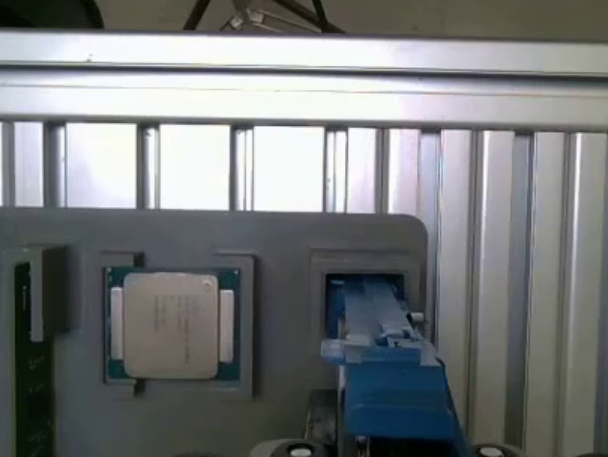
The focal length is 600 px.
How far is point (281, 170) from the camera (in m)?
0.252
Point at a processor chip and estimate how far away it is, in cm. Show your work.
Pixel: (171, 308)
Edges: (168, 377), (171, 272)
Apparent size = sqrt((171 - 168)^2 + (377 - 272)^2) = 105 px
Real size ≈ 4.2 cm
Depth = focal length * real size / apparent size = 600 * 4.2 / 105 = 24.0 cm
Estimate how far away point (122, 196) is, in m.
0.249
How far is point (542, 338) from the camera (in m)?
0.257
